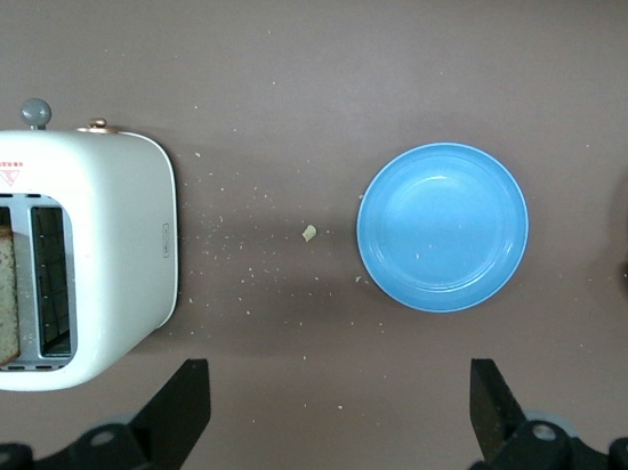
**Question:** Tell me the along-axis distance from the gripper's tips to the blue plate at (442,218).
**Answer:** The blue plate at (442,218) is 14 in ahead.

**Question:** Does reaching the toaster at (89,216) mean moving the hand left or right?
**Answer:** Left, judging by the image.

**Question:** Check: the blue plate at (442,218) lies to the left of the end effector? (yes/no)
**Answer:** no

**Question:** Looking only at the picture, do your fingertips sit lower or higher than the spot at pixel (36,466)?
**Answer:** The fingertips are higher in the picture.

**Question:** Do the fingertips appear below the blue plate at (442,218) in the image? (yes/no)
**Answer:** Yes.

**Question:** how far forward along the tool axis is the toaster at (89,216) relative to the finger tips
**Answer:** 8 in forward.

